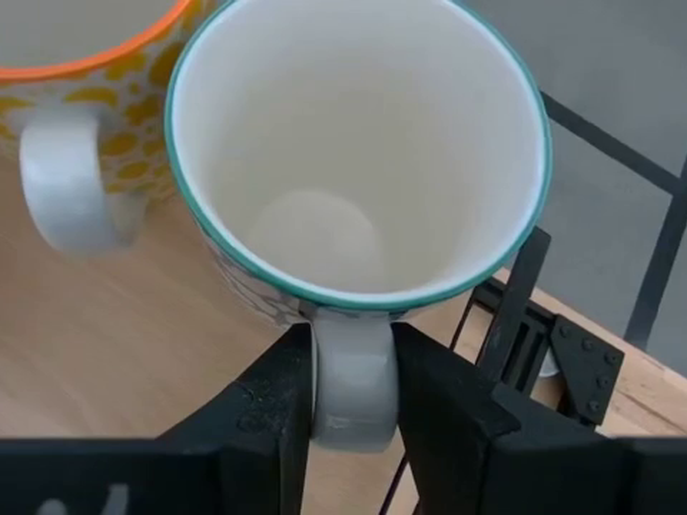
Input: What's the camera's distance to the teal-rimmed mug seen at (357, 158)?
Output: About 0.150 meters
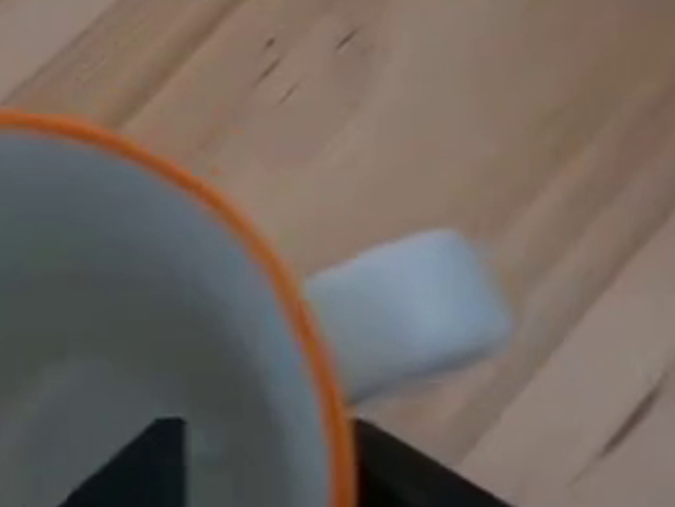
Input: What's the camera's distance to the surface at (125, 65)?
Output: About 0.202 meters
